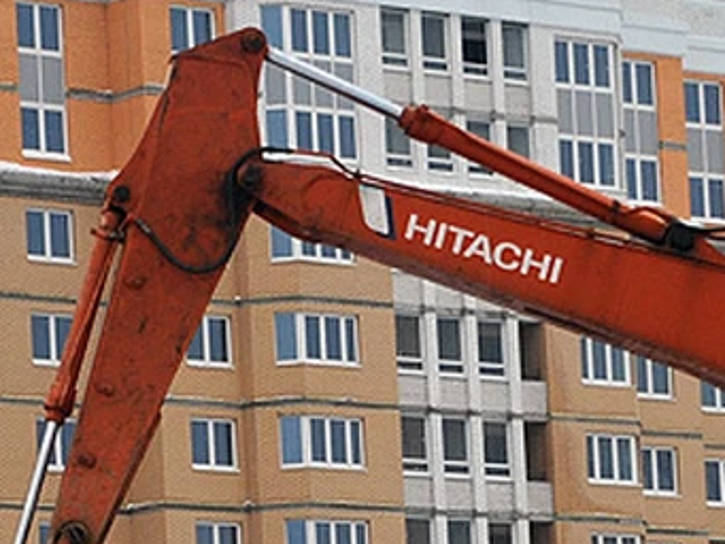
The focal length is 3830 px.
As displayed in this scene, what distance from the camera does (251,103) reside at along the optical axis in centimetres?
3149

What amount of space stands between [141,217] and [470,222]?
2.68m

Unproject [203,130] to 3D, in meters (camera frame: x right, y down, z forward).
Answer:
(-1.30, -1.15, 31.40)

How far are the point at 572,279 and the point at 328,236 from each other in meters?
2.09

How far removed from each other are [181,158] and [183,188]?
0.80 ft

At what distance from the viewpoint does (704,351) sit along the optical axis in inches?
1213

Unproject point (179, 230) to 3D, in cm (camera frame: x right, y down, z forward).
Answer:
(-149, -34, 3132)

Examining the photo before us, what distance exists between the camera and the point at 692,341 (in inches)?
1213

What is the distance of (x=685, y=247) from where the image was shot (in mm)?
30922

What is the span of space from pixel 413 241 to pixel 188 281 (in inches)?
73.2

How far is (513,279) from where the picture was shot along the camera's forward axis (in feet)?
102

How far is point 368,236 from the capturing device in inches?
1233

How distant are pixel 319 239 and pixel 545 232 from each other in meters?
1.85

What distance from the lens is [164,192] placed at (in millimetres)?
31336

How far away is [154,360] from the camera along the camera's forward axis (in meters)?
31.0

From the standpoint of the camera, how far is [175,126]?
103ft

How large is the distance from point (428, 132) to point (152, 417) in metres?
3.21

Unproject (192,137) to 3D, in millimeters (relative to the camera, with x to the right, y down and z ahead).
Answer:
(-1385, -1101, 31393)
